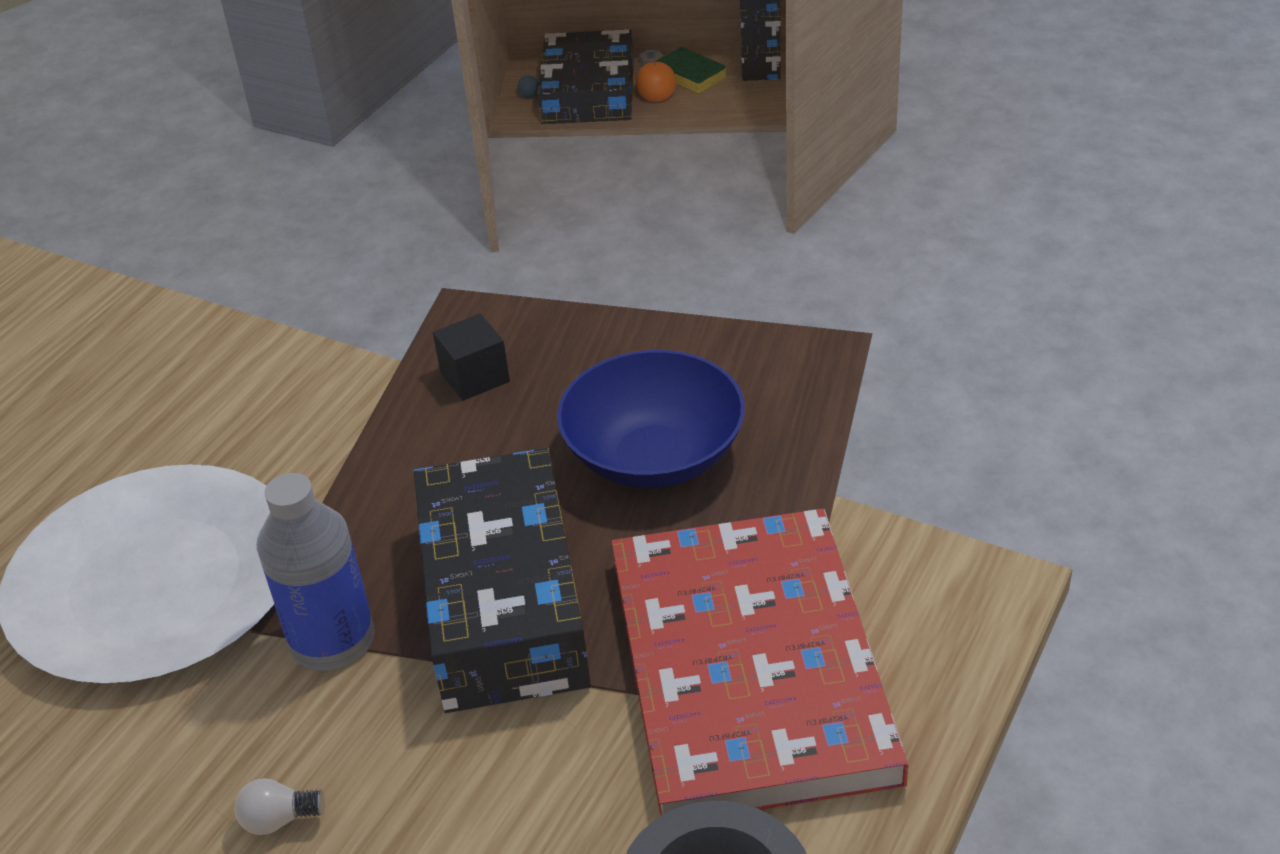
[request] what is distance of the surface at (x=670, y=147) to the camera
No need to be exact.
[reply] 9 feet
[request] Range to the box at pixel (x=498, y=582)? No need to be exact.
[reply] 4 feet
[request] What's the z-distance of the cube at pixel (x=471, y=356) from the camera? No need to be exact.
[reply] 4 feet
[request] Quick one: depth of the bowl at pixel (x=651, y=417)? No need to be exact.
[reply] 4 feet
[request] For the surface at (x=323, y=86) and the surface at (x=252, y=500), how much farther from the camera is the first? No need to be exact.
[reply] 5 feet
[request] Under 2 feet from the camera, the book at pixel (x=754, y=666)?
[reply] no
